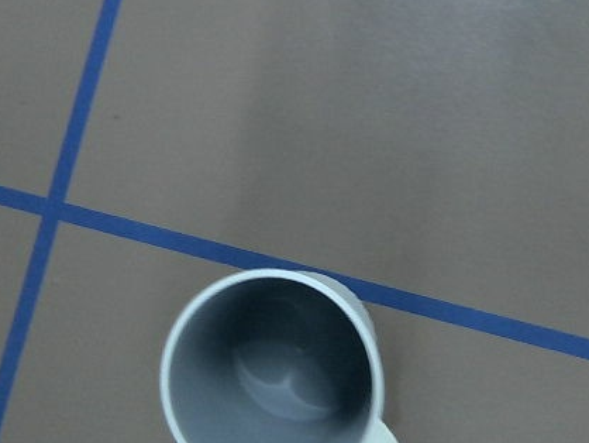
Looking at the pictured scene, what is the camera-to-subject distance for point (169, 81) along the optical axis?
0.352 m

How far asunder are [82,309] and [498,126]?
9.35 inches

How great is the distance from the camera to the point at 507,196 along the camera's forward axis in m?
0.325

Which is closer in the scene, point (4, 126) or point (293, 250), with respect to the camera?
point (293, 250)

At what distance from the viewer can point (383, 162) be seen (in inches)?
13.17

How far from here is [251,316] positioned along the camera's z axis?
33.8cm

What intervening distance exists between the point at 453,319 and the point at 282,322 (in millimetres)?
86

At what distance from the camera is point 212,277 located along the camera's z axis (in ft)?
1.133

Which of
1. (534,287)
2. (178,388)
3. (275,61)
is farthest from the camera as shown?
(275,61)

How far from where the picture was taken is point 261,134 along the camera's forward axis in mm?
344

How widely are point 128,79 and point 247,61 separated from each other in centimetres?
6.5

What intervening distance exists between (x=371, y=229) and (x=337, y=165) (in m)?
0.037

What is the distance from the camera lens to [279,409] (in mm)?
336

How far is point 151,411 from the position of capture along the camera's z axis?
1.137ft

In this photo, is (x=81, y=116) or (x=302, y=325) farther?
(x=81, y=116)

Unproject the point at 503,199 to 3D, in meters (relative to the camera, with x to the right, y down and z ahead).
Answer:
(0.106, -0.011, 0.325)

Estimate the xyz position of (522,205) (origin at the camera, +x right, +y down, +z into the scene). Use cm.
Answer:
(11.5, -0.8, 32.4)

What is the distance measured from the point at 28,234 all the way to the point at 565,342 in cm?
28.5

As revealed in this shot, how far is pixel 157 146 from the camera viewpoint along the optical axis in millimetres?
352

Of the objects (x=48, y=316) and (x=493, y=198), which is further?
(x=48, y=316)

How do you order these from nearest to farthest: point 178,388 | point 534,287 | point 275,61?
point 178,388
point 534,287
point 275,61

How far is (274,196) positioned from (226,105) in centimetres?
5.6

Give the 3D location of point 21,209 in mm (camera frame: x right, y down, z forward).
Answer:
(-147, -7, 360)
